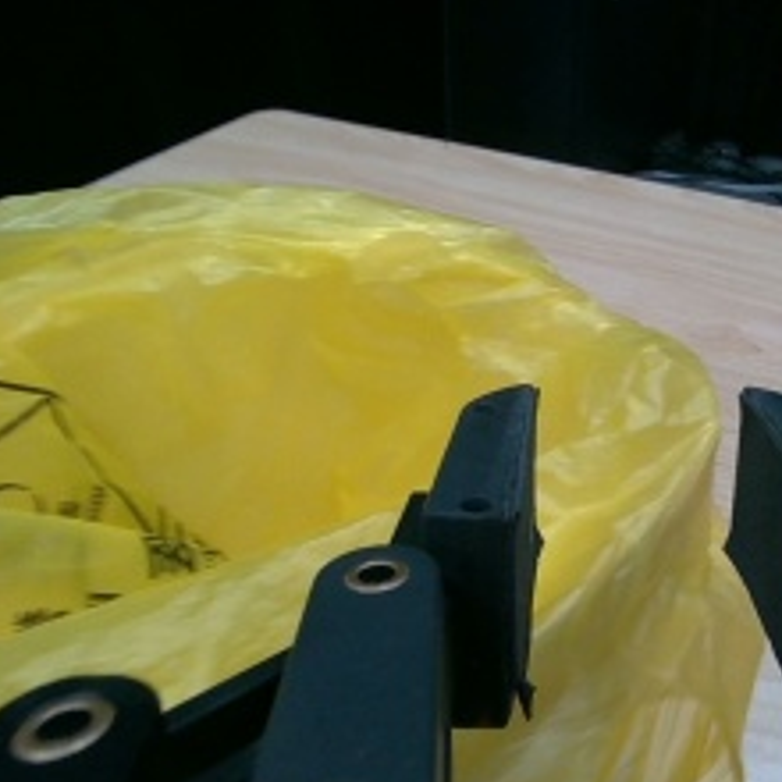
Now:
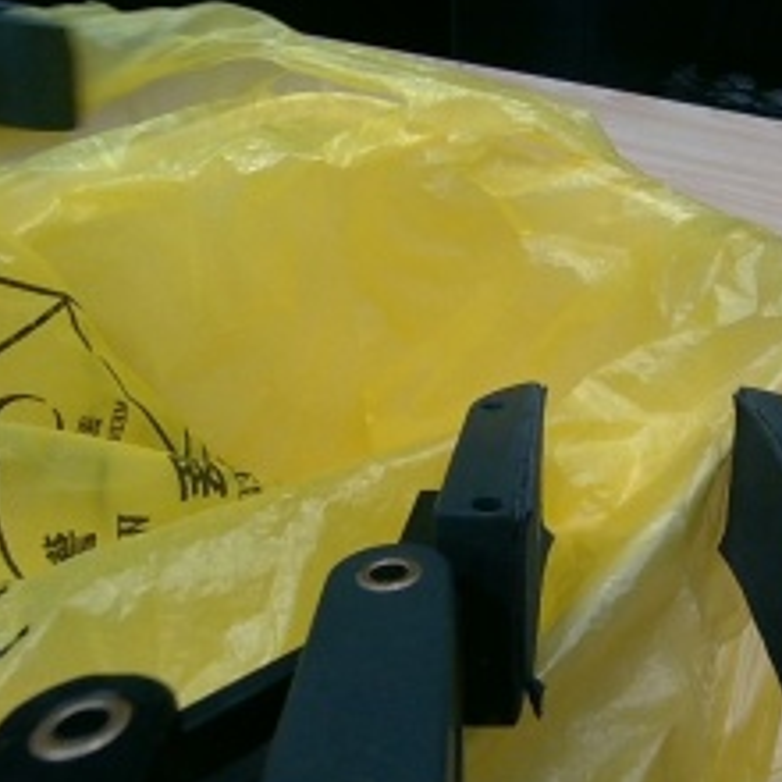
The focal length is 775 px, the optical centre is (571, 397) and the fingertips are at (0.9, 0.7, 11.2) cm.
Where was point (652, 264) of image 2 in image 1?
[576, 369]
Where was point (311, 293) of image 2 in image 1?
[278, 385]
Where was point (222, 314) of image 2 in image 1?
[197, 404]
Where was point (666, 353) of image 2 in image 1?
[581, 454]
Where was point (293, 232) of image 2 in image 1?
[263, 331]
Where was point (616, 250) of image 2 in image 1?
[546, 354]
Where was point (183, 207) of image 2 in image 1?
[156, 313]
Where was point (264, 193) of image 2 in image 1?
[229, 299]
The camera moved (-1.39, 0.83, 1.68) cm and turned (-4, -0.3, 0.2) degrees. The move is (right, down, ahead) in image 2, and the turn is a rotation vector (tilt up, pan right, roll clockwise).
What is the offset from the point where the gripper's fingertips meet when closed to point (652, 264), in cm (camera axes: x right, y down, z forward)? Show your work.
Match in image 1: (576, 369)
Lens distortion: small
Without the rotation = (576, 369) rotated by (4, 0.3, -0.2) degrees = (580, 315)
Parallax in x = 580 − 652 = -72 px
Pixels from centre = 580 − 571 = 9 px
Depth = (focal length × move right − pixels from centre × move ahead) ÷ parallax = (775 × (-1.39) − 9 × 1.68) ÷ (-72) = (-1077.25 − 15.12) ÷ (-72) = -1092.37 ÷ (-72) = 15.2 cm
Right of the camera = (x − centre x) × depth ÷ focal length = (652 − 571) × 15.2 ÷ 775 = 1.6 cm
Down from the camera = (y − centre y) × depth ÷ focal length = (264 − 397) × 15.2 ÷ 775 = -2.6 cm
From the fingertips = (right, down, depth) − fingertips = (1.6, -2.6, 15.2) − (0.9, 0.7, 11.2) = (0.7, -3.3, 4.0) cm
Is that point where the fingertips would close? no
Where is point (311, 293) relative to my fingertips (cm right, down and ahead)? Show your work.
Match in image 1: (278, 385)
Lens distortion: small
Without the rotation = (278, 385) rotated by (4, 0.3, -0.2) degrees = (281, 332)
Parallax in y = 332 − 293 = 39 px
Pixels from centre = 332 − 397 = -65 px
Depth = (focal length × move down − pixels from centre × move ahead) ÷ parallax = (775 × 0.83 − (-65) × 1.68) ÷ 39 = (643.25 − (-109.2)) ÷ 39 = 752.45 ÷ 39 = 19.3 cm
Right of the camera = (x − centre x) × depth ÷ focal length = (311 − 571) × 19.3 ÷ 775 = -6.5 cm
Down from the camera = (y − centre y) × depth ÷ focal length = (293 − 397) × 19.3 ÷ 775 = -2.6 cm
From the fingertips = (right, down, depth) − fingertips = (-6.5, -2.6, 19.3) − (0.9, 0.7, 11.2) = (-7.4, -3.3, 8.1) cm
Is that point where the fingertips would close? no
